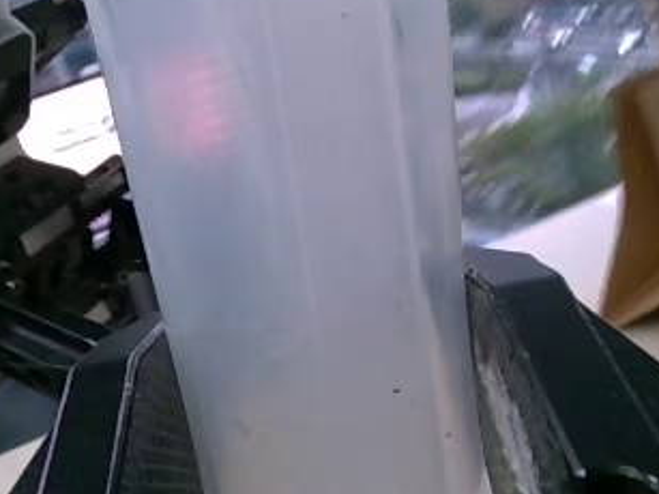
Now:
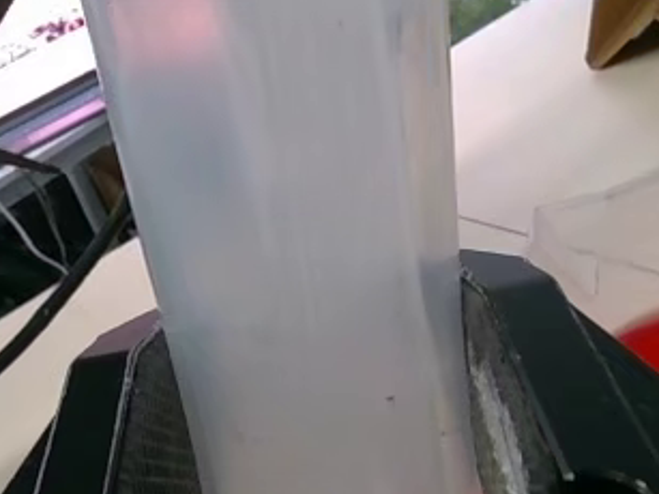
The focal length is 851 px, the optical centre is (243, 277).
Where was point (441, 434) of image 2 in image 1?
moved
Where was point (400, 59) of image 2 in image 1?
moved
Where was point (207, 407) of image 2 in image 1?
moved
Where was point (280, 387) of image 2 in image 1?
moved
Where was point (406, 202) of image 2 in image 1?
moved
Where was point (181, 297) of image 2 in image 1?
moved
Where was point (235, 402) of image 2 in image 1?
moved
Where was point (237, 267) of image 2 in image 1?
moved
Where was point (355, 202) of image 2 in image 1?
moved
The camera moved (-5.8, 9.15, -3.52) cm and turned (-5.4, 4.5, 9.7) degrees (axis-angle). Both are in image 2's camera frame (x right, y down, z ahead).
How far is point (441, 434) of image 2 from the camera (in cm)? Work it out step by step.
Same point in image 1: it moved, so can't triangulate
Estimated depth ~ 8.5 cm
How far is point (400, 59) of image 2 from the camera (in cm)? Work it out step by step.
Same point in image 1: it moved, so can't triangulate
Estimated depth ~ 7.5 cm
